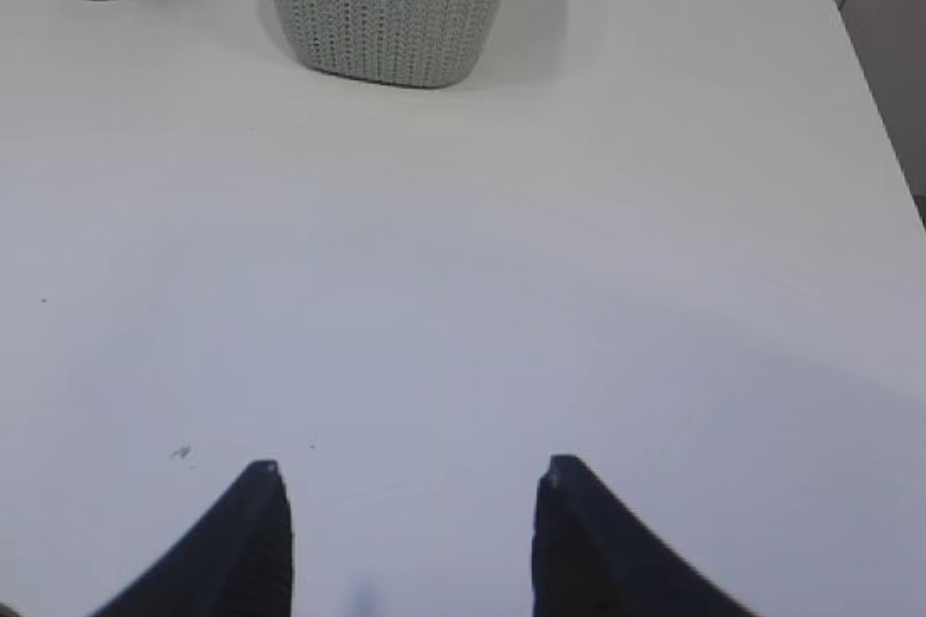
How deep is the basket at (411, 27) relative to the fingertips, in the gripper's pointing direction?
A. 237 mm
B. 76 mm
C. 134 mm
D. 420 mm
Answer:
D
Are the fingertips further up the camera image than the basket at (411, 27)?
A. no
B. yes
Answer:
A
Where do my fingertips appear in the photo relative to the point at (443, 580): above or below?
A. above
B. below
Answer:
A
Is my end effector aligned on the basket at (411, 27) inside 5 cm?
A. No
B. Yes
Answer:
B
